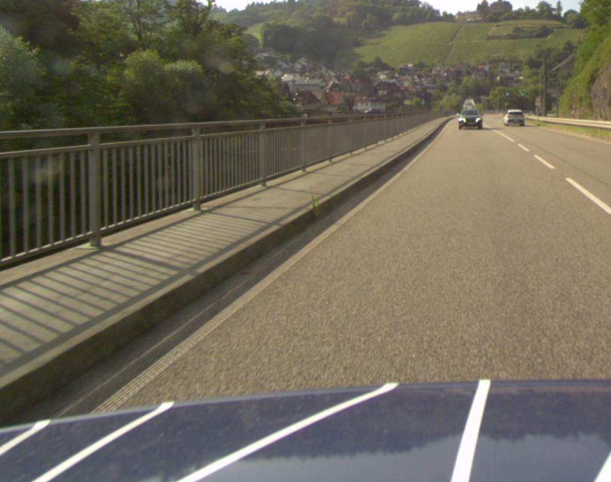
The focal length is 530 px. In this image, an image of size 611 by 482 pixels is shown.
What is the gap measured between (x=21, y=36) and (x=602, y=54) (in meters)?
53.1

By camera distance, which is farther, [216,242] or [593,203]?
[593,203]

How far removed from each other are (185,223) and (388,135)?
16.6 metres

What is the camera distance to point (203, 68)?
57.2m

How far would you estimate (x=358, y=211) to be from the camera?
9344mm

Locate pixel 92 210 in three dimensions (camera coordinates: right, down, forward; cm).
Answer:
(-200, -39, 640)

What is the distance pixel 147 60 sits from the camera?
51.0 meters

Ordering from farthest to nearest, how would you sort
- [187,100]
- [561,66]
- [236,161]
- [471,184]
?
[187,100]
[561,66]
[471,184]
[236,161]

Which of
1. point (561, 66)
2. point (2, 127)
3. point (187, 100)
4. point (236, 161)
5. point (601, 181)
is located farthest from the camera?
point (187, 100)

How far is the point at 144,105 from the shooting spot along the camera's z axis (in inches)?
2017

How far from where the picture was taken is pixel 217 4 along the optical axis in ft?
242

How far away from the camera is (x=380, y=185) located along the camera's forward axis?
12.1m

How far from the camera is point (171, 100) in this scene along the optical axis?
54336mm

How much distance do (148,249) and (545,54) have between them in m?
53.6

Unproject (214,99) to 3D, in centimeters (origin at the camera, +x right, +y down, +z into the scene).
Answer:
(-869, -1422, 5734)

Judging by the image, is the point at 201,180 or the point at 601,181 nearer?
the point at 201,180

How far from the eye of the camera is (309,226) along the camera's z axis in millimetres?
7929

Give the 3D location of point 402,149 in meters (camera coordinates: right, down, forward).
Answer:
(3.56, -3.27, 19.70)

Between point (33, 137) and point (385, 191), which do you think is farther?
point (33, 137)

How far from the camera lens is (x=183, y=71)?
5557 centimetres

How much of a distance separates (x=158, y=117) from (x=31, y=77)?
18.1 metres

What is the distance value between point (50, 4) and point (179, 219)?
45.6m

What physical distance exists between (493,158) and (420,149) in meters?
5.24
